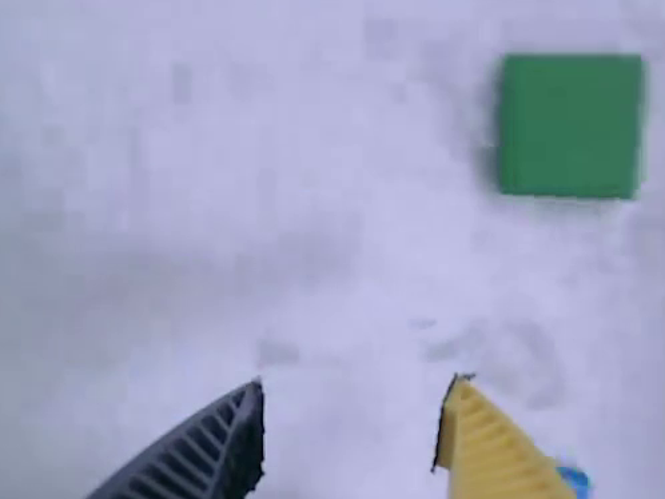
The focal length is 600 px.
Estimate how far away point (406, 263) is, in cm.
18.1
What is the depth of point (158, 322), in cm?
19.5
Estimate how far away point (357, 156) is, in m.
0.176
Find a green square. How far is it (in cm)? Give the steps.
Location: (568, 122)
Edge pixels: (570, 54), (570, 196)
Apparent span = 196 - 54 = 142 px
Actual span ≈ 3.6 cm
Distance from the camera = focal length · actual span / apparent span = 600 · 3.6 / 142 = 15.2 cm
